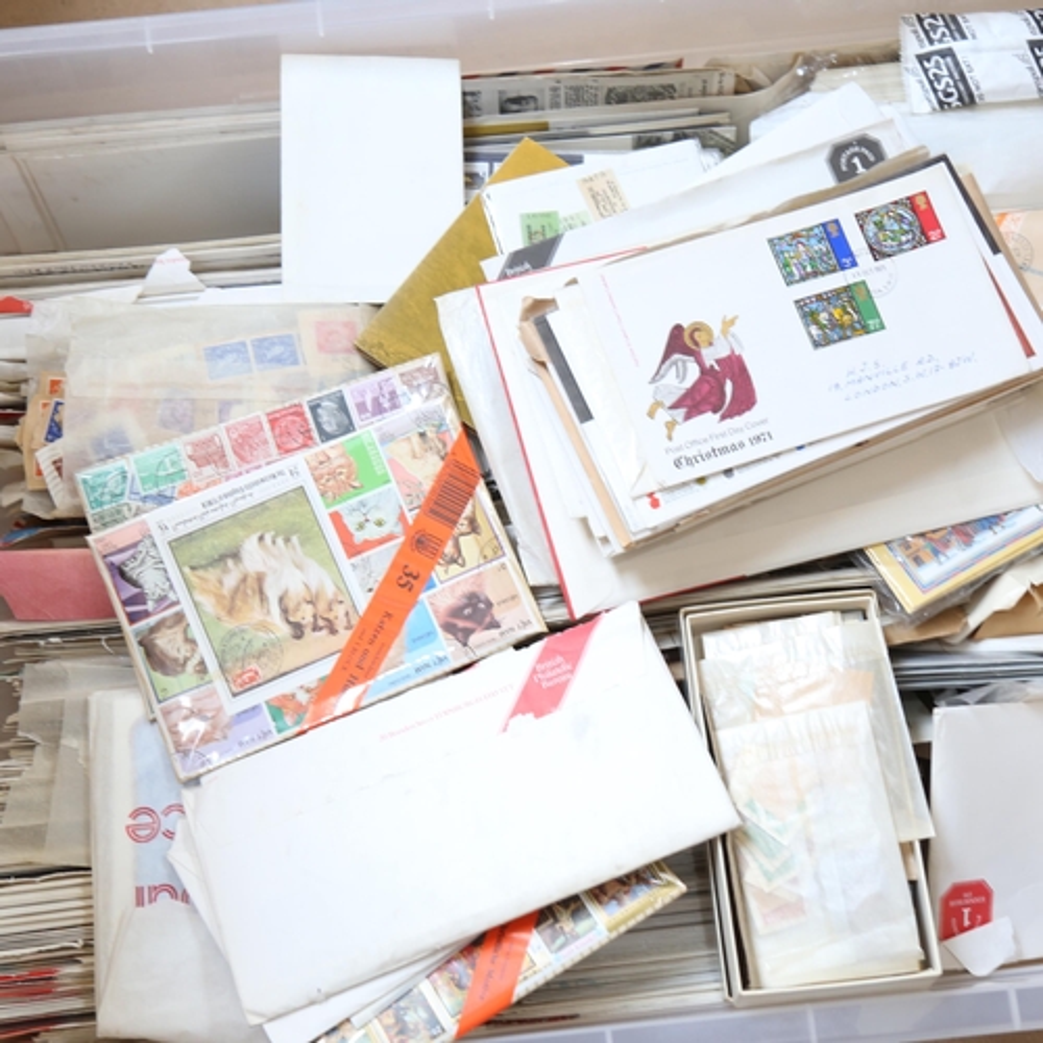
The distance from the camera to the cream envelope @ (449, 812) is 67.9 cm.
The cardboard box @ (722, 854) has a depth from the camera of 67.6 cm.
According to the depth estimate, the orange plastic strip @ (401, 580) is 72.5 cm from the camera.
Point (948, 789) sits 70.0 cm from the camera.
